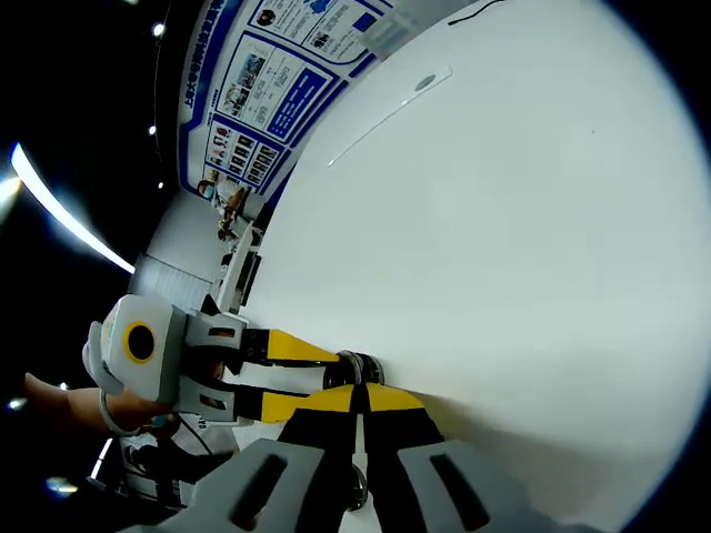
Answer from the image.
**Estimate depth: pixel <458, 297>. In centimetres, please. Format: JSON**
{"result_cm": 11.8}

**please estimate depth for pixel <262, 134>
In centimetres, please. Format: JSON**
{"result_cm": 219.2}

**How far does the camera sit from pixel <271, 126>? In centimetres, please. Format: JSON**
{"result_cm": 206.4}

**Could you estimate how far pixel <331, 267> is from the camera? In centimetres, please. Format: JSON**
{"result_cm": 25.3}

